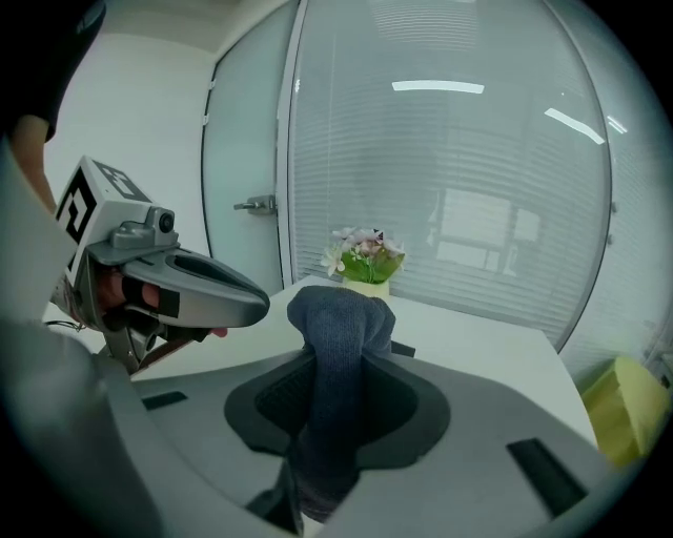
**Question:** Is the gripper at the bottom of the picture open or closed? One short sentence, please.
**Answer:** It is closed around a dark piece of fabric.

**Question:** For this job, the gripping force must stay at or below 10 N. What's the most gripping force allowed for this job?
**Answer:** 10 N

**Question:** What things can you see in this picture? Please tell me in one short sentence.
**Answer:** I can see a dark knitted fabric item, a pot of flowers, a white table, a second handheld gripper, a door, a glass partition with blinds and something yellow-green at the right.

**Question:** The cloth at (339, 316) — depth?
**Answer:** 98 mm.

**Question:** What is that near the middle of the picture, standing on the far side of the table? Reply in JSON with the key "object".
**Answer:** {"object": "pot of flowers"}

